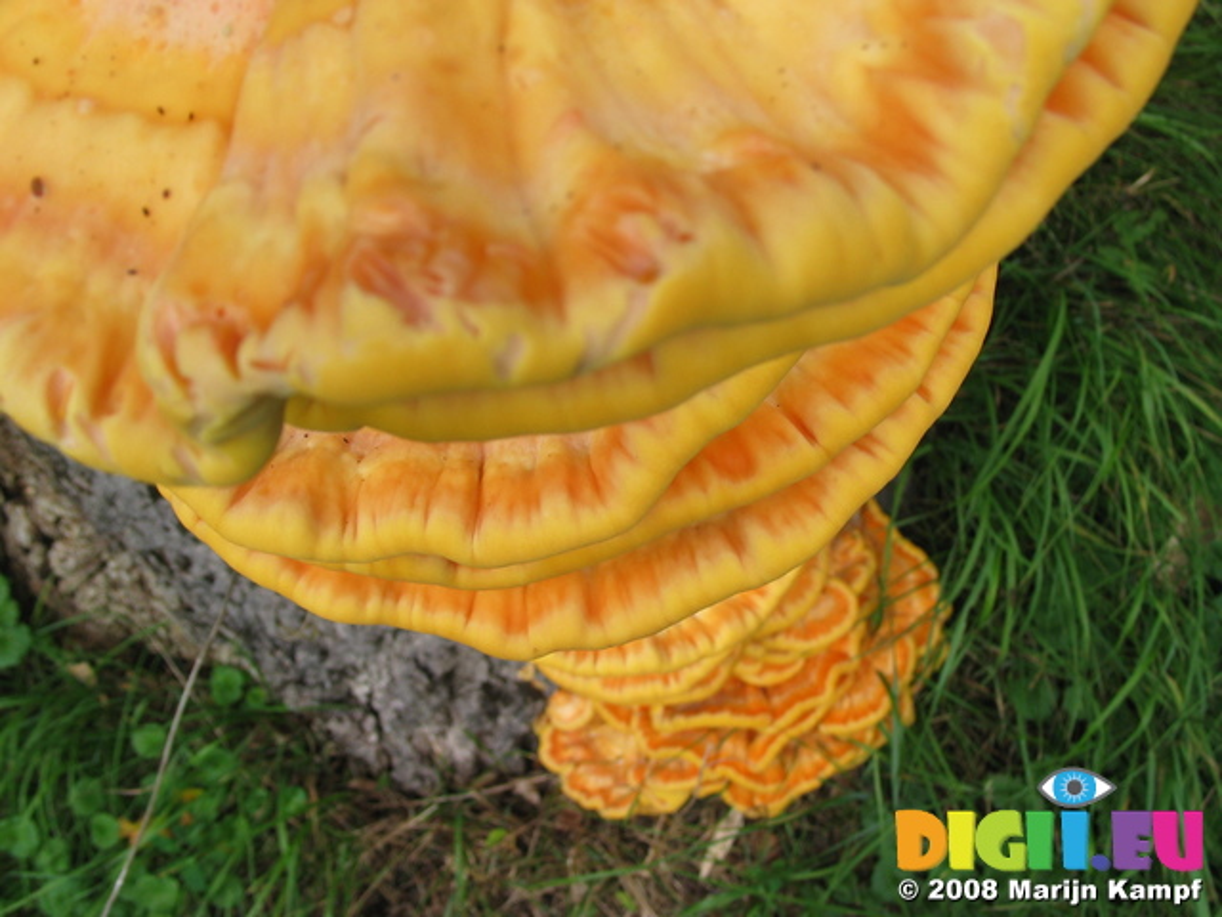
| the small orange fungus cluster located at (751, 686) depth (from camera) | 66.7 centimeters. |
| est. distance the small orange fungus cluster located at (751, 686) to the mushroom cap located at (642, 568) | 21.6 centimeters. |
